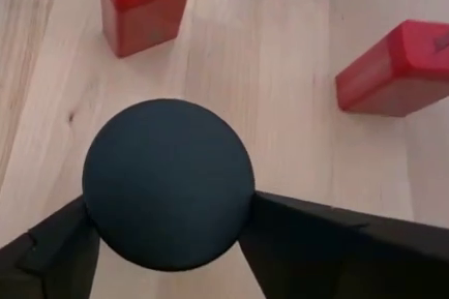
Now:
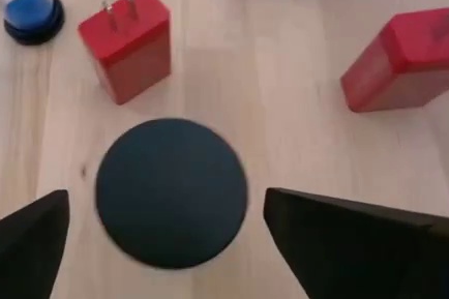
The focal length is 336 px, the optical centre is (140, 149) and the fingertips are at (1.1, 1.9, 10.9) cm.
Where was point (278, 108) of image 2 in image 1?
[274, 93]
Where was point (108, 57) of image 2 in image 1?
out of view
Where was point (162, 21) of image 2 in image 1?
out of view
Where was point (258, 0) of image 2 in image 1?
out of view
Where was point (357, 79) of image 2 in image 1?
[353, 78]
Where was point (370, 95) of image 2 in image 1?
[363, 95]
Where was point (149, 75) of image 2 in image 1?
[159, 31]
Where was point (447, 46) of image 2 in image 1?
[447, 58]
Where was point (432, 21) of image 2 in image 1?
[438, 33]
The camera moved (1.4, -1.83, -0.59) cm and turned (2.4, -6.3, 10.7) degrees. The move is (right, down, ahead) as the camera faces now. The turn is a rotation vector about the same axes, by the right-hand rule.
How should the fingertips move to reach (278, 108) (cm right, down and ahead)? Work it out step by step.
In image 1: (274, 93)
Lens distortion: small
Corrected for the turn = (274, 93) rotated by (-2.4, 6.3, -10.7) degrees = (305, 77)
Parallax in y = 77 − 108 = -31 px
Pixels from centre = 77 − 149 = -72 px
Depth = (focal length × move down − pixels from centre × move ahead) / parallax = (336 × (-1.83) − (-72) × (-0.59)) / (-31) = (-614.88 − 42.48) / (-31) = -657.36 / (-31) = 21.2 cm
Right of the camera = (x − centre x) × depth / focal length = (278 − 140) × 21.2 / 336 = 8.7 cm
Down from the camera = (y − centre y) × depth / focal length = (108 − 149) × 21.2 / 336 = -2.6 cm
From the fingertips = (right, down, depth) − fingertips = (8.7, -2.6, 21.2) − (1.1, 1.9, 10.9) = (7.6, -4.5, 10.3) cm
Would the fingertips close on that exact spot? no
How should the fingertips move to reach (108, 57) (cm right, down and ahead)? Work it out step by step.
In image 1: out of view, so can't triangulate
Depth ≈ 17.4 cm
Right of the camera = (x − centre x) × depth / focal length = (108 − 140) × 17.4 / 336 = -1.7 cm
Down from the camera = (y − centre y) × depth / focal length = (57 − 149) × 17.4 / 336 = -4.8 cm
From the fingertips = (right, down, depth) − fingertips = (-1.7, -4.8, 17.4) − (1.1, 1.9, 10.9) = (-2.8, -6.7, 6.5) cm
Would the fingertips close on that exact spot? no
